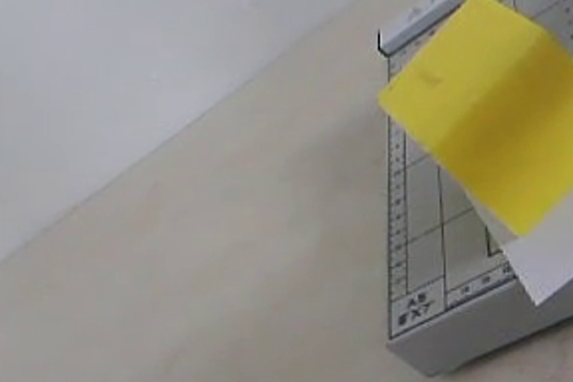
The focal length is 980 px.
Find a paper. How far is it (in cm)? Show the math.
Location: (494, 98)
Edges: (446, 168), (564, 50)
Apparent size = sqrt((564 - 446)^2 + (168 - 50)^2) = 167 px
True size ≈ 6.0 cm
Distance from the camera = focal length * true size / apparent size = 980 * 6.0 / 167 = 35.2 cm
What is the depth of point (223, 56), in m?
0.769
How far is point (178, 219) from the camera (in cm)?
74.4
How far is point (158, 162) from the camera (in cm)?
83.9
